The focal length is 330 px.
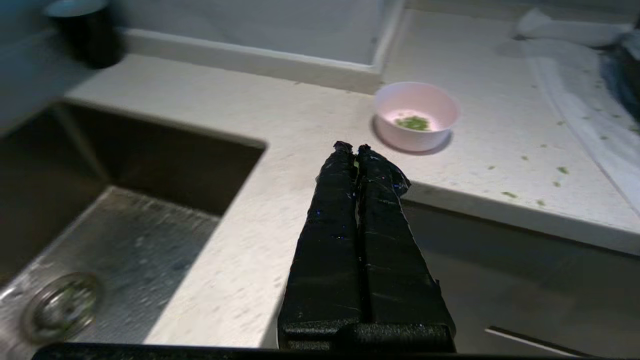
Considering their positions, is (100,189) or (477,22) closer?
(100,189)

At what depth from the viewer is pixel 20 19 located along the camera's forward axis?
55.2 centimetres

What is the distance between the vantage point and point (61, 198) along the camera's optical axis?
1.920 feet

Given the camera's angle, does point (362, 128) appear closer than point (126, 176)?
Yes

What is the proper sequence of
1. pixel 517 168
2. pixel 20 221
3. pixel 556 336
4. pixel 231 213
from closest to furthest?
pixel 231 213, pixel 517 168, pixel 20 221, pixel 556 336

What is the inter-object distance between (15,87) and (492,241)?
798 millimetres

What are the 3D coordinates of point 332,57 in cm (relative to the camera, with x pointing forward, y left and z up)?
(53.2, -1.5, 20.9)

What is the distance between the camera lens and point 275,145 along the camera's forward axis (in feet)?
1.503

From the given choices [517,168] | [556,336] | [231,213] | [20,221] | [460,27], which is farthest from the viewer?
[460,27]

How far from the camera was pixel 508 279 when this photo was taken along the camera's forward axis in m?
0.524

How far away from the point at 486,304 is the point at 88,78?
82.7 centimetres

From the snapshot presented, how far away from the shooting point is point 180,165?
1.860ft

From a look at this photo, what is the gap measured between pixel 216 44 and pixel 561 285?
0.682 meters

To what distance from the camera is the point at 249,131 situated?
478 millimetres

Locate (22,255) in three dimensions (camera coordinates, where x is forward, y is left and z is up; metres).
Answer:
(0.545, 0.509, -0.119)

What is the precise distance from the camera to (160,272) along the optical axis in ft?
1.817

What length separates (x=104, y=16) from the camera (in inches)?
21.51

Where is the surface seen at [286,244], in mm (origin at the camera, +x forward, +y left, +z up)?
(354, 40, -64)

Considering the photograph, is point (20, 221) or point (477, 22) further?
point (477, 22)

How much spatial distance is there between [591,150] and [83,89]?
79.7cm

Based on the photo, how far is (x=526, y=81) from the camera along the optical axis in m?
0.579

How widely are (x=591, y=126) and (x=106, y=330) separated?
80.2 cm

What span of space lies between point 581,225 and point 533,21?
19.95 inches
